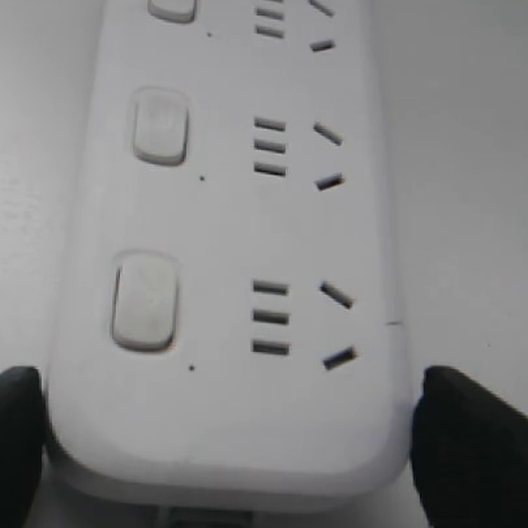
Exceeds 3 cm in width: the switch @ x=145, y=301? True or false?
False.
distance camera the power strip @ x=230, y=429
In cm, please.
11.5
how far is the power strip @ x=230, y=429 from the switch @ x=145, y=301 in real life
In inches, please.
1.1
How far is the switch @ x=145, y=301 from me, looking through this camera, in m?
0.123
